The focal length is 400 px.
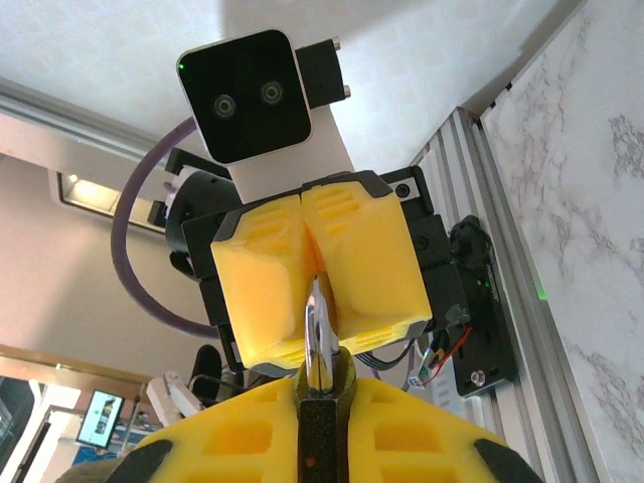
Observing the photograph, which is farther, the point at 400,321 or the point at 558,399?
the point at 558,399

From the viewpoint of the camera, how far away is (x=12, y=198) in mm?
2905

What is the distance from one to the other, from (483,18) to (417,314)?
53.9cm

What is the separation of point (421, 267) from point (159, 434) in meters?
0.12

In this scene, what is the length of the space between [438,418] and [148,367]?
3186mm

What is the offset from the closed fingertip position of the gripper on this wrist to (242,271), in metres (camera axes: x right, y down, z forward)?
(-0.019, -0.030, 0.000)

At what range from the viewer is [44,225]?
9.586 ft

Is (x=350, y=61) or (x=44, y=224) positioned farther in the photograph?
(x=44, y=224)

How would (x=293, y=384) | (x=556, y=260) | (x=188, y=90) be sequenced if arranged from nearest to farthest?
1. (x=293, y=384)
2. (x=188, y=90)
3. (x=556, y=260)

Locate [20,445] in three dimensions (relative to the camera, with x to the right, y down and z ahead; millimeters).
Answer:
(-2381, 1585, 3108)

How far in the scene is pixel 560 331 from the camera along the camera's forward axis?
0.32 meters

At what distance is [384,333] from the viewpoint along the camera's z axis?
0.09 m

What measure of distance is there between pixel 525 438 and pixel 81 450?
342.6 cm

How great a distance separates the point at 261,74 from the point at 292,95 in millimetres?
13

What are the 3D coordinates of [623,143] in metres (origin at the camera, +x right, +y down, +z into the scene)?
(0.245, -0.082, 0.318)

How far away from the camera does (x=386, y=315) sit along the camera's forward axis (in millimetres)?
87

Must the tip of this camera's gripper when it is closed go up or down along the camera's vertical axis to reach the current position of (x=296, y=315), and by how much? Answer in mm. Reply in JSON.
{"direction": "up", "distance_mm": 22}

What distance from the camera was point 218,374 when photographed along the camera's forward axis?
156.1 cm

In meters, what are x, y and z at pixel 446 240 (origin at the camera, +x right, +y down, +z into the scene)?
(0.050, -0.002, 0.158)

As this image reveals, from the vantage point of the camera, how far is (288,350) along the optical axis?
3.42 inches

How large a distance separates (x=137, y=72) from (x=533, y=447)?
26.23 inches

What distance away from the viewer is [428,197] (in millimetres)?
168

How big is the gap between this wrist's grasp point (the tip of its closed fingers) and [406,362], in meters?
0.46

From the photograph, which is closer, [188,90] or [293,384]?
[293,384]

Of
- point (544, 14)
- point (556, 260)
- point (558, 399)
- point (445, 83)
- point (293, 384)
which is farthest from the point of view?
point (445, 83)

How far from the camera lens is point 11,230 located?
2841mm

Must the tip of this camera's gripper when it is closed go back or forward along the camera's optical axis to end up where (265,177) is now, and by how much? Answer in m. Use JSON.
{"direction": "forward", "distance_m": 0.066}
